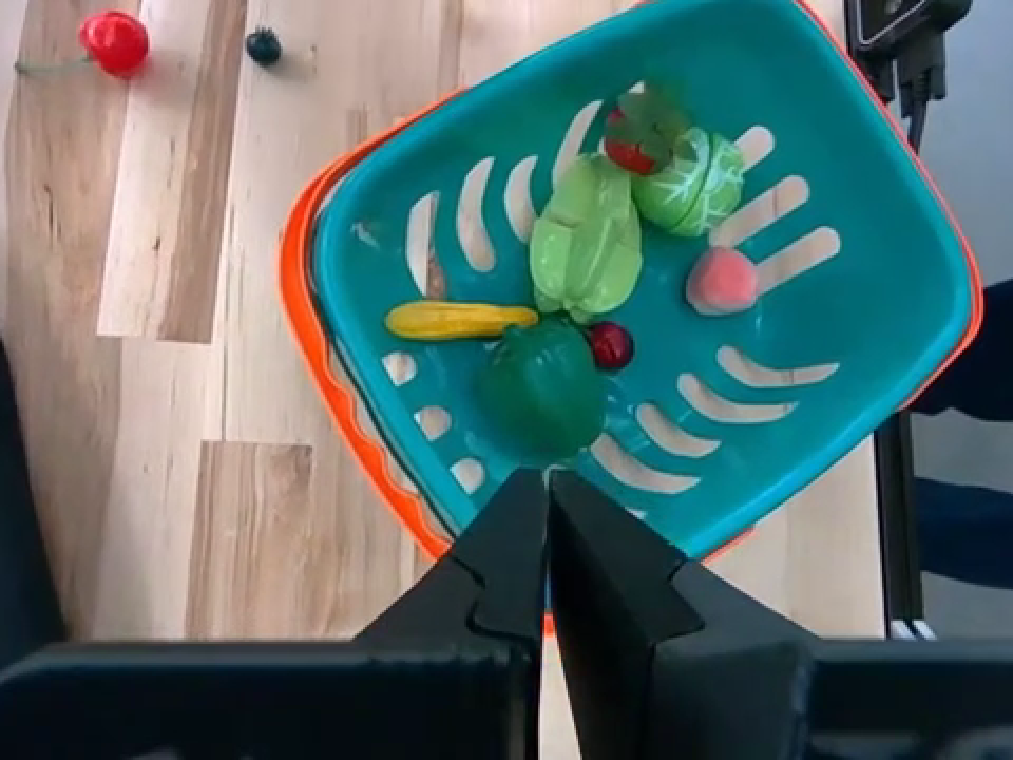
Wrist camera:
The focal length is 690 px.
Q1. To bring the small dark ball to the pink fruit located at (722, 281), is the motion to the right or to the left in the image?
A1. right

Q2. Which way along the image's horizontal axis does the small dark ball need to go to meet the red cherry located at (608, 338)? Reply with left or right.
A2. right

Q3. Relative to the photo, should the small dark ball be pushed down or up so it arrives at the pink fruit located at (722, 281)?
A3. down

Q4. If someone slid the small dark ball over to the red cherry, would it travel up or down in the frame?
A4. down

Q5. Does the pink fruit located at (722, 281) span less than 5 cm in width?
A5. yes

